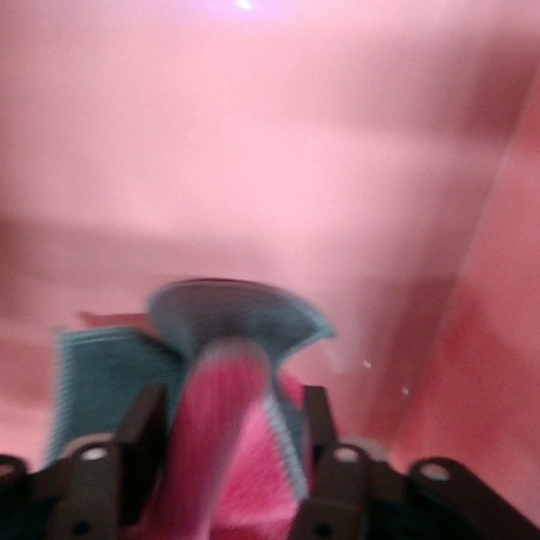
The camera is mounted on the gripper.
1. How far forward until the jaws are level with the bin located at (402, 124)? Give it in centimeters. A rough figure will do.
That'd be 3 centimeters.
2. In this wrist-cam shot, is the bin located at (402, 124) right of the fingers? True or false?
true
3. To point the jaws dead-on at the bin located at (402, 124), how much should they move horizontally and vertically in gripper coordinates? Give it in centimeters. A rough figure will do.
Shift 6 centimeters to the right and 10 centimeters up.
